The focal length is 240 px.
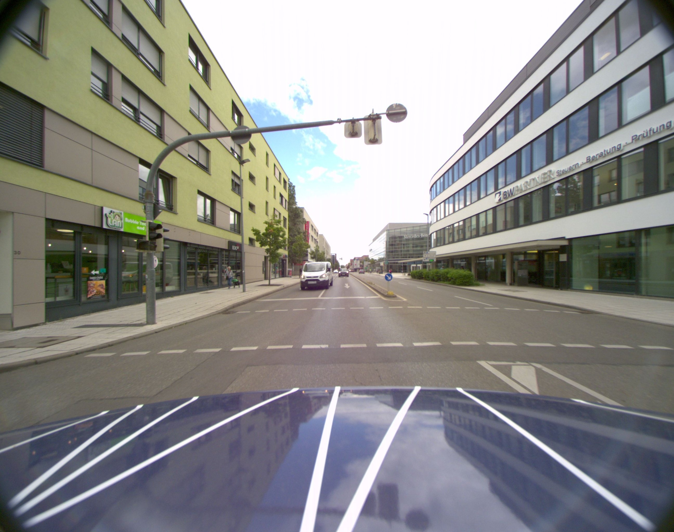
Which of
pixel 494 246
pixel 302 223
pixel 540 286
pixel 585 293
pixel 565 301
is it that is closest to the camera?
pixel 565 301

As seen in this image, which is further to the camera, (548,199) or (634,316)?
(548,199)

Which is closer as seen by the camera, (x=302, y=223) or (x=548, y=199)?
(x=548, y=199)

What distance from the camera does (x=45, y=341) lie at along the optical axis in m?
5.88

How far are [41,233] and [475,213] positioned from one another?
2895cm

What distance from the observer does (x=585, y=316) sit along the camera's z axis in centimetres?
836

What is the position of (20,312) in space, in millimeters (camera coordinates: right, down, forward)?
(-8661, 1199, 6448)

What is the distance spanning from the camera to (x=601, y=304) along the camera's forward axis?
9.82 m

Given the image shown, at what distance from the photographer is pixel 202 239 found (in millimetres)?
14725

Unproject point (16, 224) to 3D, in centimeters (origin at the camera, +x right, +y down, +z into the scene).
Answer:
(-865, -119, 636)

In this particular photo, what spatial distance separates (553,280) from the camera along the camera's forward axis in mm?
18157

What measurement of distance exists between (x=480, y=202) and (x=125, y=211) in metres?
26.8

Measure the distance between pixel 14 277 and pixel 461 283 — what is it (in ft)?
75.7

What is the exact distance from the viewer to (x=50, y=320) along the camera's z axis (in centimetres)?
728

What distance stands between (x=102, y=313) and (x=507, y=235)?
2550 centimetres

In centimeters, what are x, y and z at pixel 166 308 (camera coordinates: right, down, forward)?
(-714, 168, 984)

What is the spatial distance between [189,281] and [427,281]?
21.8 metres

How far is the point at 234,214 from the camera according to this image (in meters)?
19.5

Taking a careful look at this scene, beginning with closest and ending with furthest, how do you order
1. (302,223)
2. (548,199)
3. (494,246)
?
(548,199) < (494,246) < (302,223)

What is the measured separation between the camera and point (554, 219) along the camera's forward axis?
49.4 feet

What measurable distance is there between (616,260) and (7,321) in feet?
172

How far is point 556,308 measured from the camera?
31.5 feet

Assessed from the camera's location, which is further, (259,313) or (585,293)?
(585,293)
